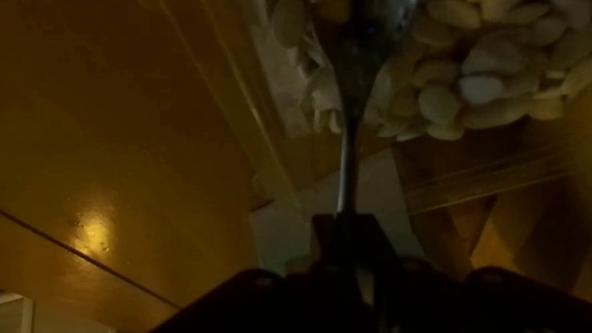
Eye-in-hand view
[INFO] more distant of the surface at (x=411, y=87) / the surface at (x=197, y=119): The surface at (x=197, y=119).
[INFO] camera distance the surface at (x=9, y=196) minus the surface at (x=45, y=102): 5 cm.
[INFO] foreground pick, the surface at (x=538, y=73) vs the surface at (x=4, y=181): The surface at (x=538, y=73).
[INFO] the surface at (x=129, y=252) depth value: 36 cm.
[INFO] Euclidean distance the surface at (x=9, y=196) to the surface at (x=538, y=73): 26 cm.
